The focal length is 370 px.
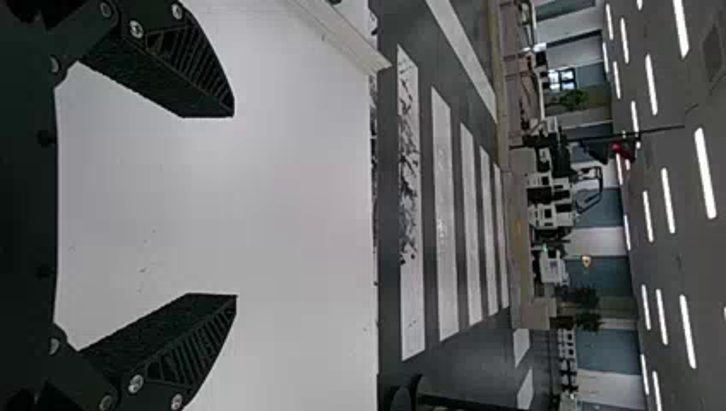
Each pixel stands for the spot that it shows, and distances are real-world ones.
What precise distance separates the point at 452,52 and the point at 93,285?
448.3cm

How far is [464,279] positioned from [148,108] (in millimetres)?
3806

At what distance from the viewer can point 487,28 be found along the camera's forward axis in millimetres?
6421

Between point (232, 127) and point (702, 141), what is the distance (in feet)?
21.547

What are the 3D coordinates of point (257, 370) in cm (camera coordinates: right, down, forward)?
(-11.8, 17.8, 39.3)

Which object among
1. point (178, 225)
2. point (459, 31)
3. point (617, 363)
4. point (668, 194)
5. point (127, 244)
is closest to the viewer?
point (127, 244)

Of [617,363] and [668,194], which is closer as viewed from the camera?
[668,194]

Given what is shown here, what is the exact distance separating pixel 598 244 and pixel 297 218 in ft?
50.911

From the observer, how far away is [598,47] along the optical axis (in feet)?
45.366

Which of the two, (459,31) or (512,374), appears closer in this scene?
(459,31)

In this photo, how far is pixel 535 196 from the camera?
8.704 metres

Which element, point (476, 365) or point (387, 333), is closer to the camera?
point (387, 333)

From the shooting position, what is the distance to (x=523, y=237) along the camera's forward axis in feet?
22.725

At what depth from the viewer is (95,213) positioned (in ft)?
0.902

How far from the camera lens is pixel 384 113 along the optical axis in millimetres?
2486

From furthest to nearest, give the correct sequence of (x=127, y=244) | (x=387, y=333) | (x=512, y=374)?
1. (x=512, y=374)
2. (x=387, y=333)
3. (x=127, y=244)

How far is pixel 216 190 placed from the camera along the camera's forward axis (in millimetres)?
371

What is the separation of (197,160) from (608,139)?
656.6 cm

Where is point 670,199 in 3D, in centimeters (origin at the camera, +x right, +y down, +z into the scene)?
(564.2, -8.3, 689.6)

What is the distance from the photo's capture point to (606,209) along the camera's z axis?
13.465 meters

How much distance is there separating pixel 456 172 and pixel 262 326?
370.0 centimetres

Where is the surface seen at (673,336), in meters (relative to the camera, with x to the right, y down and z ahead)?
(6.400, 2.786, 7.740)

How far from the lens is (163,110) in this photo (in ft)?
1.082
